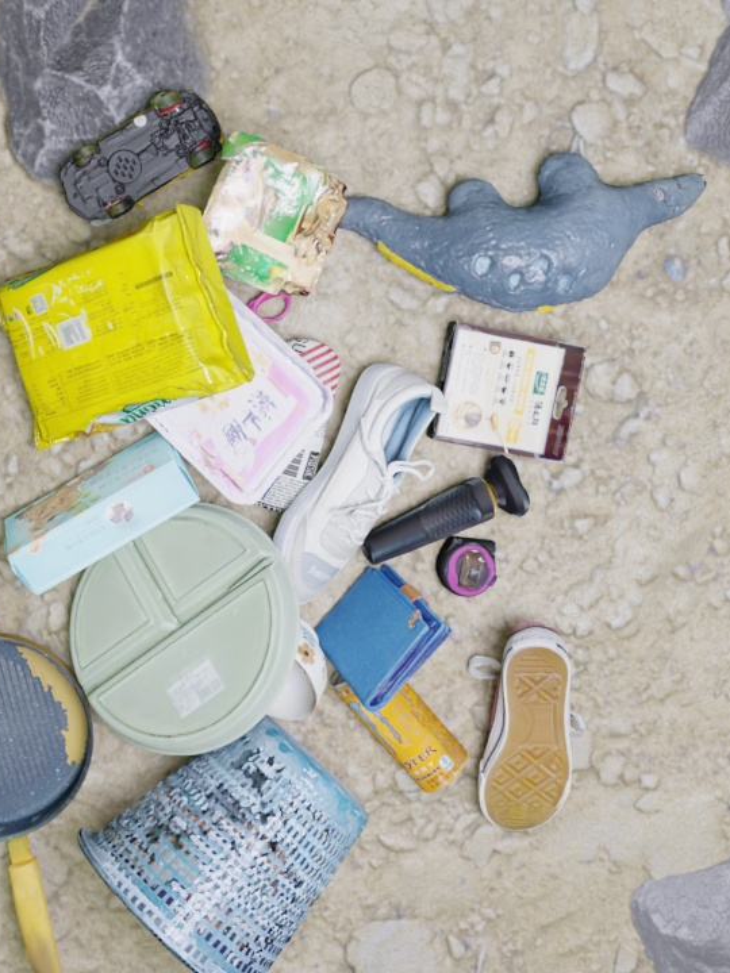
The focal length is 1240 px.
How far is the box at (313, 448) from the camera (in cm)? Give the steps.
Opposite edges: (312, 338), (280, 511)
Actual span ≈ 16.4 cm
Span in the image = √((312 - 280)² + (511 - 338)²) = 176 px
Depth = focal length · actual span / span in the image = 1240 · 16.4 / 176 = 115.5 cm
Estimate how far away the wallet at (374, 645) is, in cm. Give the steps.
Opposite edges: (417, 593), (338, 676)
Actual span ≈ 10.6 cm
Span in the image = √((417 - 338)² + (676 - 593)²) = 115 px
Depth = focal length · actual span / span in the image = 1240 · 10.6 / 115 = 114.3 cm
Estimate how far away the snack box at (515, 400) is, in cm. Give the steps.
Opposite edges: (438, 379), (576, 406)
Actual span ≈ 13.2 cm
Span in the image = √((576 - 438)² + (406 - 379)²) = 141 px
Depth = focal length · actual span / span in the image = 1240 · 13.2 / 141 = 116.1 cm
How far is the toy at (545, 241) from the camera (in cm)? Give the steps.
Opposite edges: (376, 248), (705, 179)
Actual span ≈ 30.9 cm
Span in the image = √((705 - 376)² + (248 - 179)²) = 336 px
Depth = focal length · actual span / span in the image = 1240 · 30.9 / 336 = 114.0 cm
